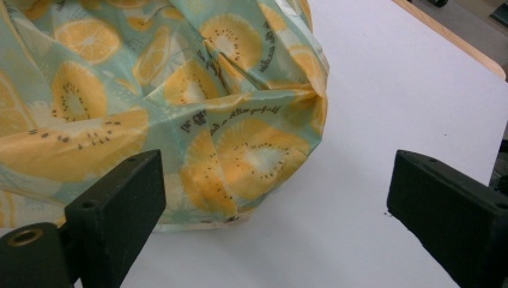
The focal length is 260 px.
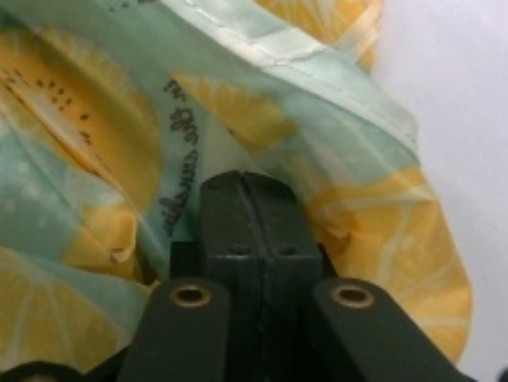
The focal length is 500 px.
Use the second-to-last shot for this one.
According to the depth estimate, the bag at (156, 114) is 10 cm from the camera.
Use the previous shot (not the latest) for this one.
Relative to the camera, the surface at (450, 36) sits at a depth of 39 cm.
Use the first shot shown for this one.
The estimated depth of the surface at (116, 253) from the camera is 6 cm.
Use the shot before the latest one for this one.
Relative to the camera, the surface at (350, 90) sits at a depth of 26 cm.
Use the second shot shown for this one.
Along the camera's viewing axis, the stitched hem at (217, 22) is 9 cm out.
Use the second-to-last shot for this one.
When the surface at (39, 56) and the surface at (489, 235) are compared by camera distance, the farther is the surface at (39, 56).
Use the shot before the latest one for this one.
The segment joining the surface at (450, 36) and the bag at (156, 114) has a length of 47 cm.
